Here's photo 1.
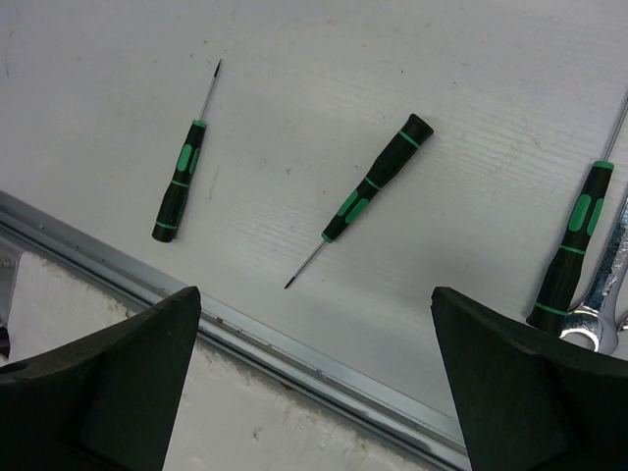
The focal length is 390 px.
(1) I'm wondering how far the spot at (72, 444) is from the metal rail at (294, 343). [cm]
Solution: approx. 21.4 cm
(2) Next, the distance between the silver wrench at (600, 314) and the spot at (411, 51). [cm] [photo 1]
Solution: approx. 19.1 cm
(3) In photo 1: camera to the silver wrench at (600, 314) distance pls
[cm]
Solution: approx. 21.4 cm
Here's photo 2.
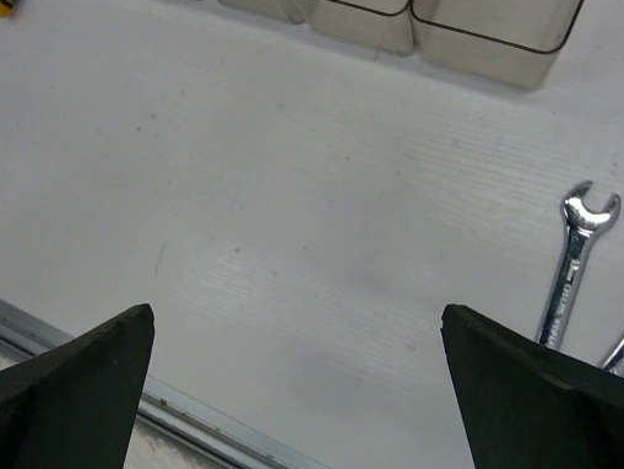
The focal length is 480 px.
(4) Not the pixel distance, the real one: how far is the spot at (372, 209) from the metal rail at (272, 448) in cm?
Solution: approx. 17.7 cm
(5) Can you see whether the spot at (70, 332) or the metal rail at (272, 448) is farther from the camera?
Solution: the spot at (70, 332)
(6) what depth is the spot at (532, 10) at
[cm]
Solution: approx. 28.9 cm
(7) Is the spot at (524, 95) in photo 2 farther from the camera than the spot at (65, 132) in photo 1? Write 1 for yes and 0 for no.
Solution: 0
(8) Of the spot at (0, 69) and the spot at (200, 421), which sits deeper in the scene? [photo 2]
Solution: the spot at (0, 69)
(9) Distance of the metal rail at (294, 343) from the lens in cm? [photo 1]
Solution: approx. 28.2 cm
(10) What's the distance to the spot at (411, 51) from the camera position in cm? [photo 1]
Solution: approx. 24.2 cm
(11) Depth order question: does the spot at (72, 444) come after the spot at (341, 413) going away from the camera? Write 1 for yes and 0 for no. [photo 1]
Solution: 0
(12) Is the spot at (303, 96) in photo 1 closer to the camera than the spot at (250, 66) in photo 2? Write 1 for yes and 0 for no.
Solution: 1
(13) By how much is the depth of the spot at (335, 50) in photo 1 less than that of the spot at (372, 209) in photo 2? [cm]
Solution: 5.4 cm
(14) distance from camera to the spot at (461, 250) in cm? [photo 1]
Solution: approx. 23.9 cm
